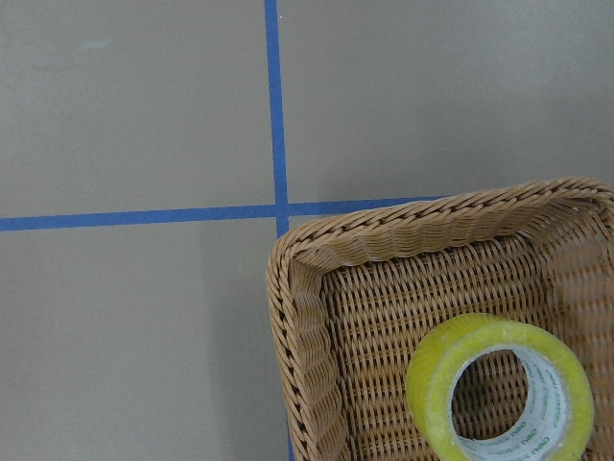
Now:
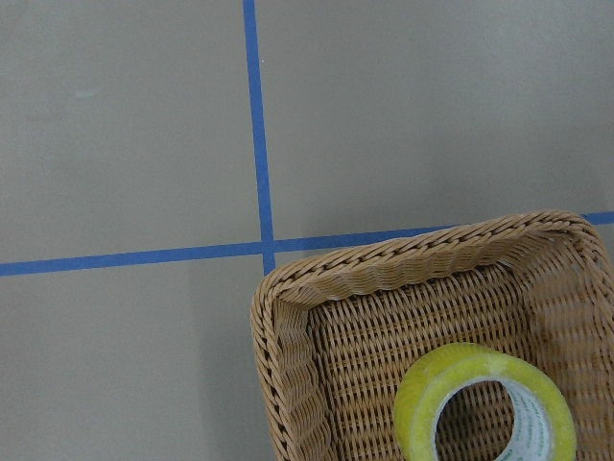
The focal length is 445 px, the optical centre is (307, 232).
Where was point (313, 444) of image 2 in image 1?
[325, 409]
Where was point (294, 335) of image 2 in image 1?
[308, 299]
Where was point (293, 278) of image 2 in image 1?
[310, 238]
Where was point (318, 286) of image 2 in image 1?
[335, 250]
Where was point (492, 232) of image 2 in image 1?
[517, 198]
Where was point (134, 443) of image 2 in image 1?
[140, 404]
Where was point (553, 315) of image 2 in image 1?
[572, 287]
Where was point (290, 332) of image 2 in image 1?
[304, 296]
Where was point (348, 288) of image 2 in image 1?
[364, 254]
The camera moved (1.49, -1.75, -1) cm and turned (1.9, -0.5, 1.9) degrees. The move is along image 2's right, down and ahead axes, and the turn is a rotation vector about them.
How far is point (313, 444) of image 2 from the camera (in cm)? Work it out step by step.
In image 1: (325, 409)
Lens distortion: small
With the camera's turn undone = (325, 409) rotated by (-1.9, 0.5, -1.9) degrees = (335, 426)
Disparity in x = 335 - 313 = 22 px
Pixels from centre = 335 - 307 = 28 px
Depth = (focal length * move right - pixels from centre * move ahead) / disparity = (445 * 1.49 - 28 * (-1)) / 22 = (663.05 - (-28)) / 22 = 691.05 / 22 = 31.4 cm
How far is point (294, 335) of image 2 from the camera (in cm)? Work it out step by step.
In image 1: (308, 299)
Lens distortion: small
With the camera's turn undone = (308, 299) rotated by (-1.9, 0.5, -1.9) degrees = (314, 314)
Disparity in y = 314 - 335 = -21 px
Pixels from centre = 314 - 232 = 82 px
Depth = (focal length * move down - pixels from centre * move ahead) / disparity = (445 * (-1.75) - 82 * (-1)) / (-21) = (-778.75 - (-82)) / (-21) = -696.75 / (-21) = 33.2 cm
